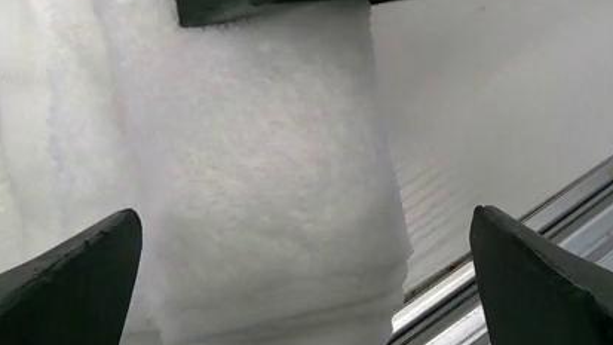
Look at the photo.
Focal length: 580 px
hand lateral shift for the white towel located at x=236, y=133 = Left by 22 millimeters.
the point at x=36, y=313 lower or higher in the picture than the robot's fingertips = Lower.
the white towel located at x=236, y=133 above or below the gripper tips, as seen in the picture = Above.
